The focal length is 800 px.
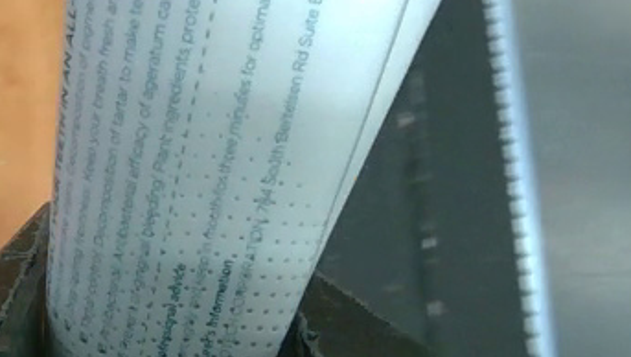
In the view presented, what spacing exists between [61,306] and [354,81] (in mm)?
44

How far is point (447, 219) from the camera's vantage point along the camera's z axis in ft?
1.490

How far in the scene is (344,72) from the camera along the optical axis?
76mm

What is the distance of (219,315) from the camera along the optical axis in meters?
0.086

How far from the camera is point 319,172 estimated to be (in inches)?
3.15

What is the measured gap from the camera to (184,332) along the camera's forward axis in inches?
3.41

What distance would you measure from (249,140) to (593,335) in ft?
1.405

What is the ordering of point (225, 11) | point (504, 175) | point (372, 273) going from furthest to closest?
point (504, 175), point (372, 273), point (225, 11)

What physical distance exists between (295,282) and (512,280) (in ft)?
1.272

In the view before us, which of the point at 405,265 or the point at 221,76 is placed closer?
the point at 221,76

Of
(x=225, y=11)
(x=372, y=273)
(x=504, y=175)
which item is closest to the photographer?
(x=225, y=11)

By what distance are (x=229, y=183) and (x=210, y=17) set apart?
0.055 ft

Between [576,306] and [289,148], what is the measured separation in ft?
1.383

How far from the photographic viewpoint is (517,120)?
49.1cm

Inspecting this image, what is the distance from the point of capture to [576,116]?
50.9 centimetres

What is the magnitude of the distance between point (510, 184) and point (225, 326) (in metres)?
0.406

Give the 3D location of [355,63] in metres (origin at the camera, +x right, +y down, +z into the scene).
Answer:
(0.004, -0.011, 0.076)

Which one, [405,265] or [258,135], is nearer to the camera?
[258,135]

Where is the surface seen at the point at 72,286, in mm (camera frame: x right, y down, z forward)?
(-28, 12, 89)

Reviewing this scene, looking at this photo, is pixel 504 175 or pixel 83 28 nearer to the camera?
pixel 83 28

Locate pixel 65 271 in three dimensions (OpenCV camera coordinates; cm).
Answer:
(-2.9, 1.1, 9.0)

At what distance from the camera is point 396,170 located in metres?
0.452

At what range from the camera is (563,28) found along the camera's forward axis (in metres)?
0.527
